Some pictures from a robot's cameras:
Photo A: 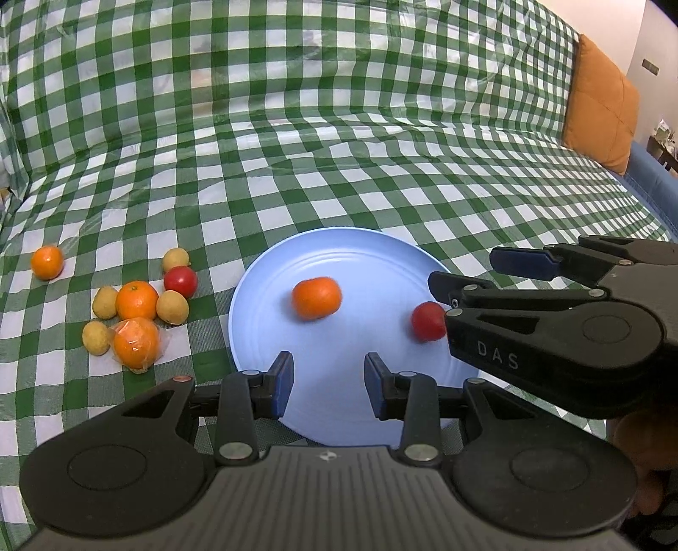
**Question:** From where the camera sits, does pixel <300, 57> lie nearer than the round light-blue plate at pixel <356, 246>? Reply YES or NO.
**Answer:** NO

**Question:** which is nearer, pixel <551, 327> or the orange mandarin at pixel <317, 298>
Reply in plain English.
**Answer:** The nearer to the camera, of pixel <551, 327> and the orange mandarin at pixel <317, 298>, is pixel <551, 327>.

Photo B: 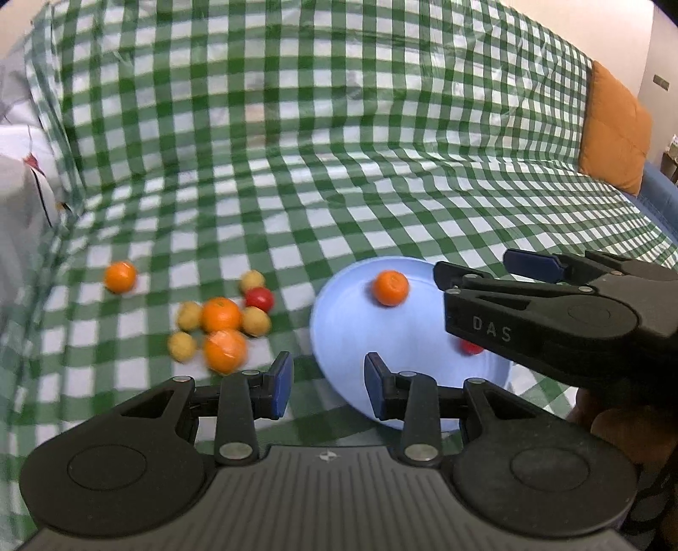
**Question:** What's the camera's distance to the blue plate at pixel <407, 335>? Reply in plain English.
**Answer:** In camera coordinates, the blue plate at pixel <407, 335> has a depth of 30.1cm.

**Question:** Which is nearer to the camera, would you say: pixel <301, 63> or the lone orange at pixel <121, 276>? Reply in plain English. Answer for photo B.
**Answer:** Out of pixel <301, 63> and the lone orange at pixel <121, 276>, closest to the camera is the lone orange at pixel <121, 276>.

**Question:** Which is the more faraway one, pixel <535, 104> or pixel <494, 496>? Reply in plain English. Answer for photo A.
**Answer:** Of the two, pixel <535, 104> and pixel <494, 496>, the farther is pixel <535, 104>.

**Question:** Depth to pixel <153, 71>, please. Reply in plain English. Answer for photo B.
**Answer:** The z-distance from the camera to pixel <153, 71> is 35.1cm.

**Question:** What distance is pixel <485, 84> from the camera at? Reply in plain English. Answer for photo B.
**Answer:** In camera coordinates, pixel <485, 84> has a depth of 54.7cm.

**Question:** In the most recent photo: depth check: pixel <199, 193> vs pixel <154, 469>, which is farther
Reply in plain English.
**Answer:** Of pixel <199, 193> and pixel <154, 469>, the camera is farther from pixel <199, 193>.

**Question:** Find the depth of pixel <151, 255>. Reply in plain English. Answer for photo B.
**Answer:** The distance between the lens and pixel <151, 255> is 33.7cm.

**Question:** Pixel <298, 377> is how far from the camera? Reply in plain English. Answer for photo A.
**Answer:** The depth of pixel <298, 377> is 21.6cm.

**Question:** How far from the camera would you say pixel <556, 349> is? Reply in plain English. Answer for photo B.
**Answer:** By my estimate, pixel <556, 349> is 8.6cm from the camera.

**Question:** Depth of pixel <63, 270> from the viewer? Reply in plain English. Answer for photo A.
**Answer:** The distance between the lens and pixel <63, 270> is 23.6cm.

